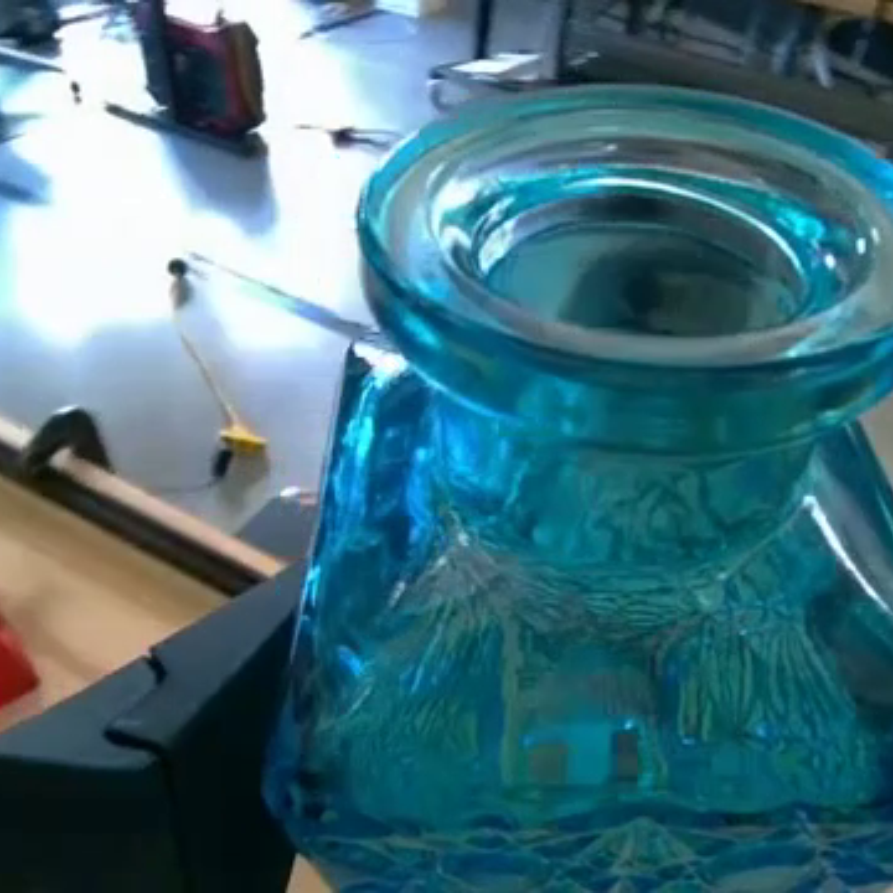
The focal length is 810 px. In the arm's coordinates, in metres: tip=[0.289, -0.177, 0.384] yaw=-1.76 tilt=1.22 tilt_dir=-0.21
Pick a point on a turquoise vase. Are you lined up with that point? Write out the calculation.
Turquoise vase: at (636, 499)
Spot straight below the gripper: (593, 582)
Offset right in the image ≈ -0.002 m
Offset up in the image ≈ -0.020 m, after correcting for the viewing angle (in raw pixels, the point is above the landing spot)
Image right, in the arm's axes = (cos(yaw), sin(yaw)) = (cos(-1.76), sin(-1.76)) = (-0.188, -0.982)
Image up, in the arm's axes = (-sin(yaw), cos(yaw)) = (0.982, -0.188)
Move = offset right × image right + offset up × image up = -0.002 × (-0.188, -0.982) + (-0.020) × (0.982, -0.188) = (-0.019, 0.006) m
Target = tip + move = (0.289, -0.177) + (-0.019, 0.006) = (0.270, -0.171) m
Length of the move = √((-0.019)² + 0.006²) = 0.01992 m
Lined up (within 0.02 m)? 0.01992 < 0.02, so yes
